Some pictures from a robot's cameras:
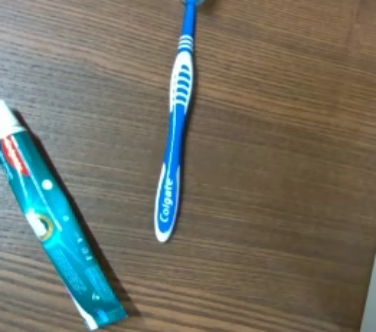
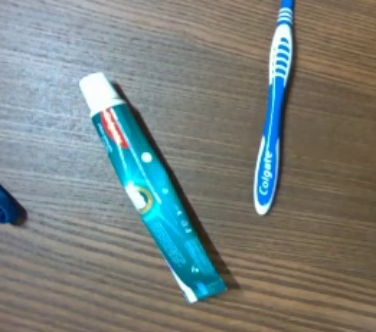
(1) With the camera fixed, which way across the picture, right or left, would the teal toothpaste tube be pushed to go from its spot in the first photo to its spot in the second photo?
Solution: right
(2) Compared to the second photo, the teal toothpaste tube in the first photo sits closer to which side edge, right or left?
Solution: left
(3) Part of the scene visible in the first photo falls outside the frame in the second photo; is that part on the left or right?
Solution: right
